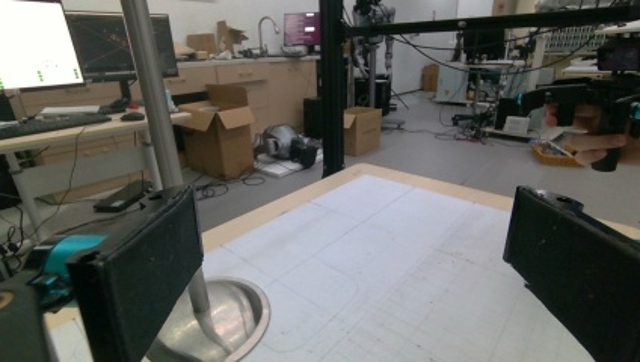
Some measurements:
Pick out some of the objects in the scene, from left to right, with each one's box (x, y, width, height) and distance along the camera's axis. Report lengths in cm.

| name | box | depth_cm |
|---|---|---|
| black keyboard | [0, 113, 110, 27] | 129.7 |
| computer monitor | [0, 0, 83, 90] | 145.3 |
| computer monitor | [66, 12, 112, 88] | 164.0 |
| metal bowl | [146, 278, 124, 84] | 36.2 |
| cardboard box | [180, 84, 74, 95] | 242.0 |
| cardboard box | [187, 33, 30, 21] | 288.1 |
| computer monitor | [284, 12, 38, 41] | 351.1 |
| black computer tower | [303, 97, 20, 42] | 355.0 |
| cardboard box | [344, 107, 38, 48] | 308.9 |
| black computer tower | [355, 74, 36, 42] | 455.1 |
| cardboard box | [423, 65, 16, 27] | 548.4 |
| orange basket | [531, 145, 50, 22] | 298.6 |

